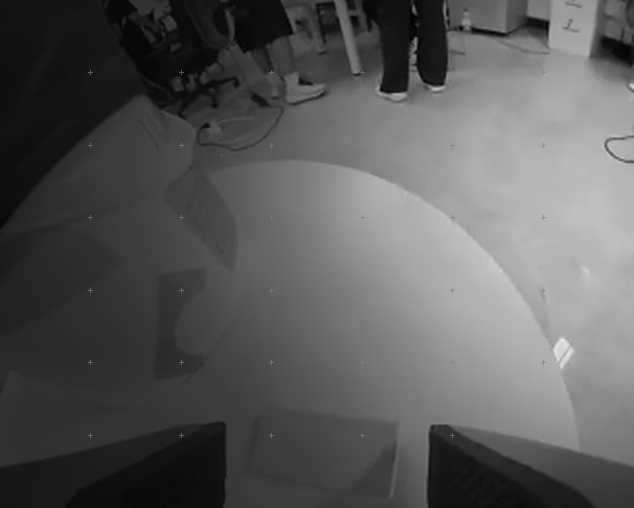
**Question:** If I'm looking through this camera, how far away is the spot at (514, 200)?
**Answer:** 3.1 ft from the camera.

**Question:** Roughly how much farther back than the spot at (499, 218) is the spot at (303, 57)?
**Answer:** The spot at (303, 57) sits 5.1 ft further back.

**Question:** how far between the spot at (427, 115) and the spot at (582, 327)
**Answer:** Close to 3.9 ft.

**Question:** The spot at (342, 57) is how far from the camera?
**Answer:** Its depth is about 7.2 ft.

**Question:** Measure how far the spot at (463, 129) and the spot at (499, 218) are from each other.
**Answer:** Straight line: 1.9 ft.

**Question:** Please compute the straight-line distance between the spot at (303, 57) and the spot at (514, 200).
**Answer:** Straight line: 7.8 ft.

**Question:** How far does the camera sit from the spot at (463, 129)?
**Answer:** I'd say 4.1 ft.

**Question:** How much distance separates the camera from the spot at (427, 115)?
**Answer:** The spot at (427, 115) sits about 4.6 ft away.

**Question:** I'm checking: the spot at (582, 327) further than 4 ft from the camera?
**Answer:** no

